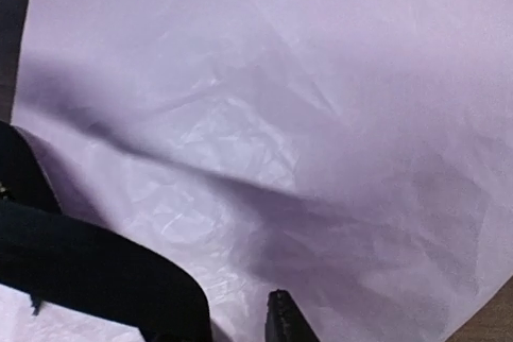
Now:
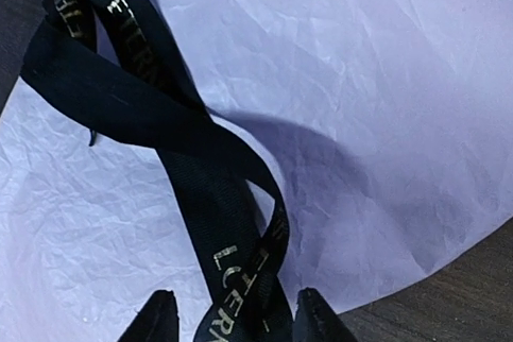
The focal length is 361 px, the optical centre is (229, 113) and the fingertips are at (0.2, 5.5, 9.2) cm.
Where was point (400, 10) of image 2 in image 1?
[307, 103]
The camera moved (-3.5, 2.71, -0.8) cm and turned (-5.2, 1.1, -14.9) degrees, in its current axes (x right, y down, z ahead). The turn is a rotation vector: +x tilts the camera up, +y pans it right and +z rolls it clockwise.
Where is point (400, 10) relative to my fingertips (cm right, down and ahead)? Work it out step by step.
Same point in image 1: (307, 103)
Lens distortion: too large to triangulate
Depth by eye ≈ 10.3 cm
Right of the camera ≈ 5.5 cm
Down from the camera ≈ -3.3 cm
Offset = (right, down, depth) − fingertips = (5.5, -3.3, 10.3) − (0.2, 5.5, 9.2) = (5.3, -8.8, 1.1) cm
If I closed now, would that point be between the fingertips? no
